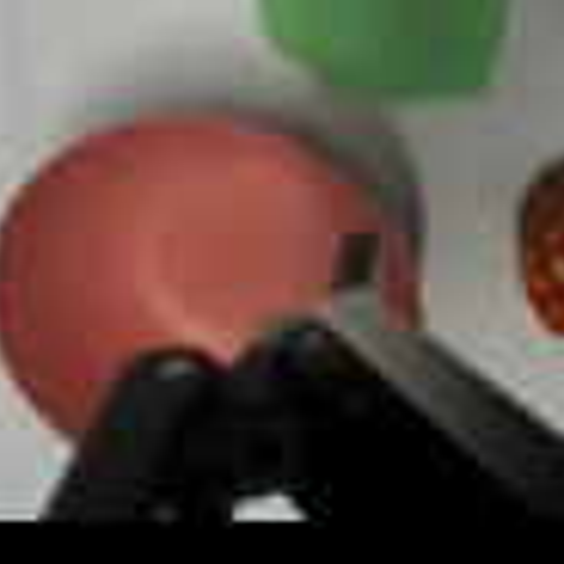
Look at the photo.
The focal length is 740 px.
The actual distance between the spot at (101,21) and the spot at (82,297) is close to 12.5 centimetres.
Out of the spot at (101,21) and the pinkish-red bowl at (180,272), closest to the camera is the spot at (101,21).
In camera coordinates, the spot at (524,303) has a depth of 35.3 centimetres.
